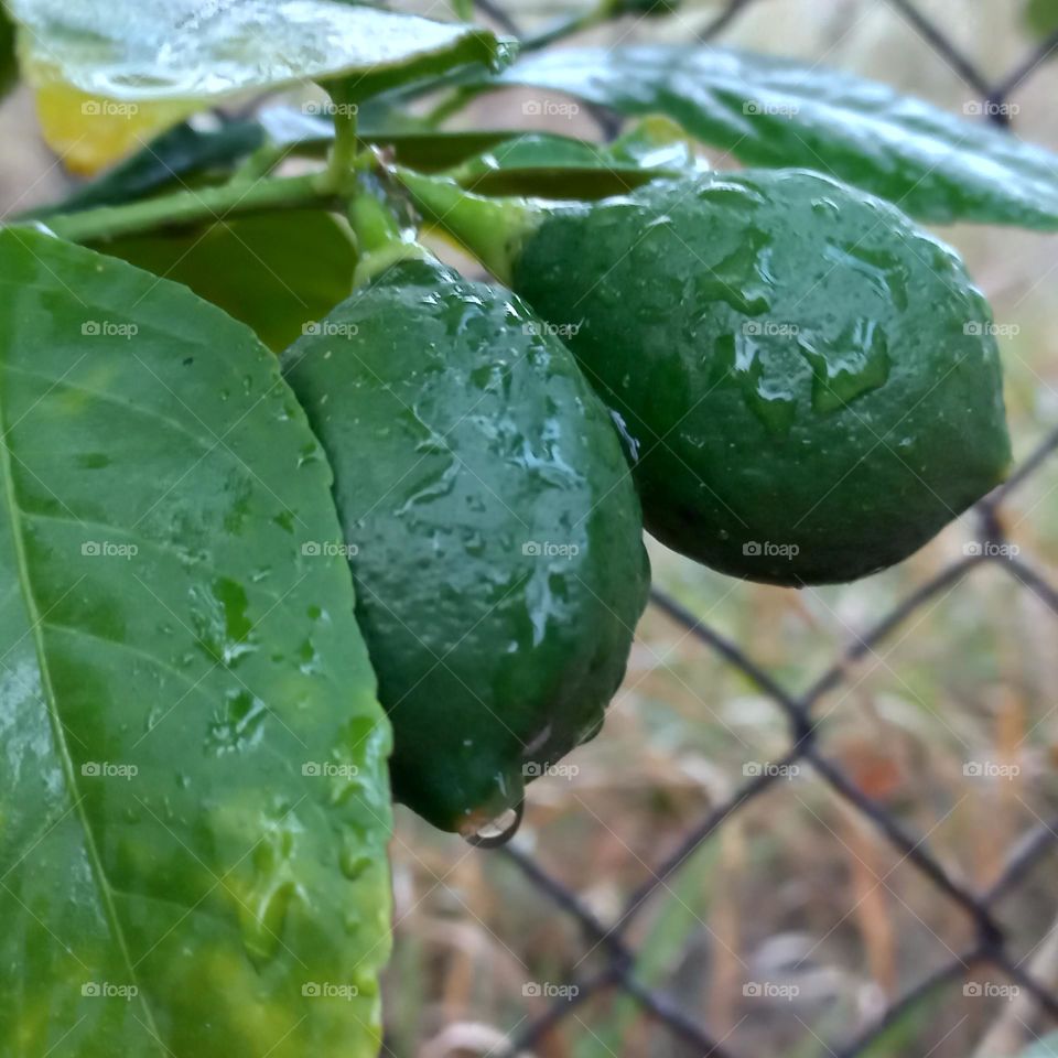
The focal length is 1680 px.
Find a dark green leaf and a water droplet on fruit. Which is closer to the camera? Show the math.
Dark green leaf: pixel (257, 267), depth ≈ 22.5 cm
Water droplet on fruit: pixel (848, 364), depth ≈ 17.7 cm
Depths: 17.7 < 22.5
Closer to the camera: water droplet on fruit
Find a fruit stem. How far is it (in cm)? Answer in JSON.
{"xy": [474, 219], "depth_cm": 19.9}
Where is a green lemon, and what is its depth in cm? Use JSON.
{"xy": [767, 359], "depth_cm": 17.7}
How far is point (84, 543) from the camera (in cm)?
16.7
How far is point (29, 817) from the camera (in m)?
0.161
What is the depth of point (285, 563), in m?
0.163
